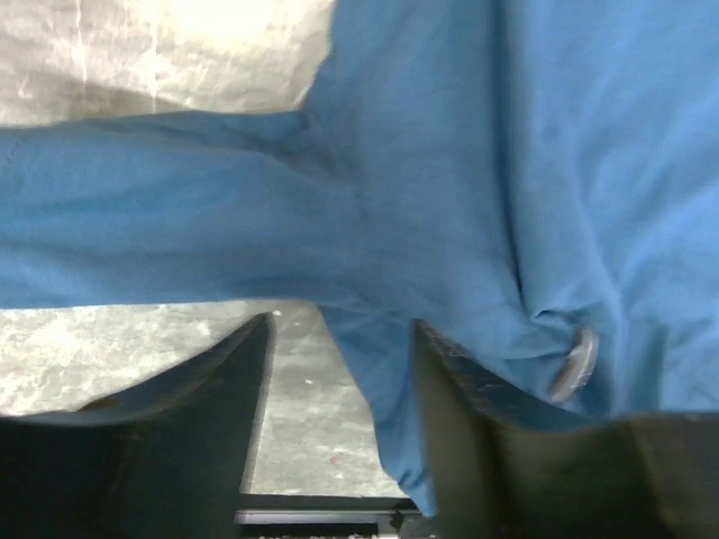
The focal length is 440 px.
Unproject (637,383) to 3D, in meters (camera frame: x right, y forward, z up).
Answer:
(0.185, 0.288, -0.074)

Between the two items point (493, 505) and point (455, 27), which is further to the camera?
point (455, 27)

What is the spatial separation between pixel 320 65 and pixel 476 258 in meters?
0.109

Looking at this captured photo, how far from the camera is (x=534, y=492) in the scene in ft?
0.180

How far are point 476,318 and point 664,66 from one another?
144 millimetres

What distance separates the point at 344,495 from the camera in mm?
270

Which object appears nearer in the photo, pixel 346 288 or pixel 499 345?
pixel 346 288

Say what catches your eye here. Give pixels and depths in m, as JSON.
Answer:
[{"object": "brooch", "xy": [573, 365], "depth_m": 0.242}, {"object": "clothing", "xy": [393, 168], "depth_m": 0.189}]

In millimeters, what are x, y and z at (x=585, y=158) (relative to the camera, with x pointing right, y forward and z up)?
(109, 208, 54)

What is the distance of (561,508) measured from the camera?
0.050 metres

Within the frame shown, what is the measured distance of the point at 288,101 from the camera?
0.568 feet

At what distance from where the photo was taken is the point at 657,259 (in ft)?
0.820

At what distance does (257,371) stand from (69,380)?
0.392 ft

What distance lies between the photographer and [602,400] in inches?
10.62

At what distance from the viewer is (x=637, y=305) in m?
0.261

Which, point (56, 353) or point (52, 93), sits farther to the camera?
point (56, 353)

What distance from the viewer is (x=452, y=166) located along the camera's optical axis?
19.5cm

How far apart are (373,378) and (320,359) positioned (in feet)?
0.095
